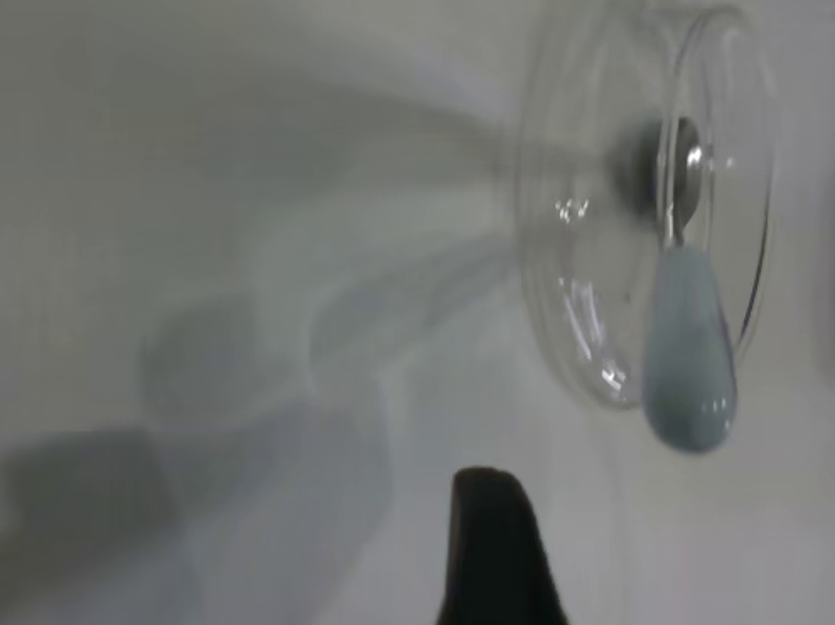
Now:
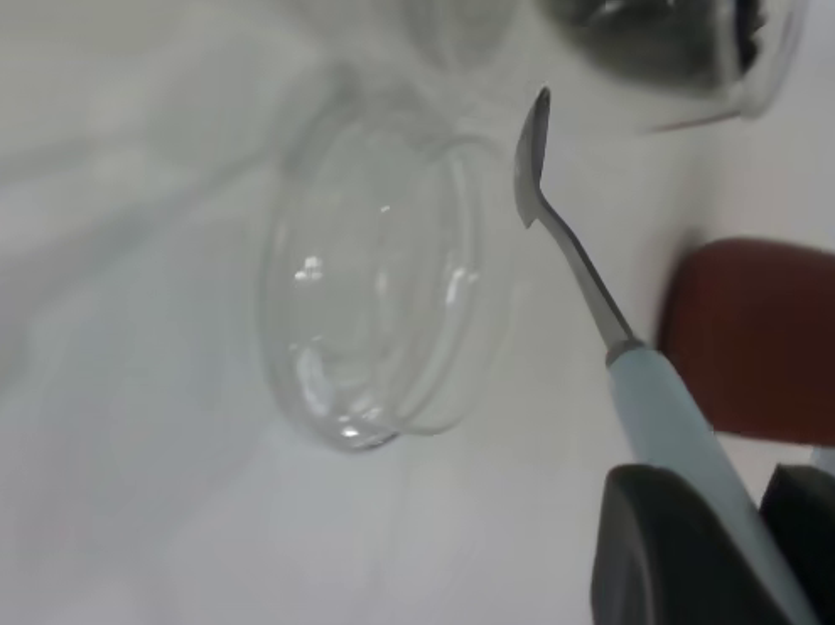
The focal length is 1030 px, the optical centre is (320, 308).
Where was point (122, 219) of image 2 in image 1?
[386, 109]
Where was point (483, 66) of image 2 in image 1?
out of view
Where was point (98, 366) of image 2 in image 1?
[371, 294]
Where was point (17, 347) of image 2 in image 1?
[294, 265]
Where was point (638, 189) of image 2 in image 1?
[822, 119]
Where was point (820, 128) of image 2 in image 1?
out of view
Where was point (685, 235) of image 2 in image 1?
out of view
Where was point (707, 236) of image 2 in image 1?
out of view
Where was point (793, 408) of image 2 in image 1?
out of view
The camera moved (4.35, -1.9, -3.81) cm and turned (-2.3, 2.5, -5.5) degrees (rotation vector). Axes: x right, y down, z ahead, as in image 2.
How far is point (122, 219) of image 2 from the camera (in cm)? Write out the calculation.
Same point in image 1: (386, 109)
Lens distortion: small
Corrected for the turn = (386, 109) rotated by (2.3, -2.5, 5.5) degrees = (362, 71)
Parallax in x = 362 - 122 = 240 px
Pixels from centre = 362 - 320 = 42 px
Depth = (focal length * move right - pixels from centre * move ahead) / parallax = (1030 * 4.35 - 42 * (-3.81)) / 240 = (4480.5 - (-160.02)) / 240 = 4640.52 / 240 = 19.3 cm
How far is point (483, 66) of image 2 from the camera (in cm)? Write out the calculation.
Same point in image 1: out of view, so can't triangulate
Depth by eye: about 29.9 cm
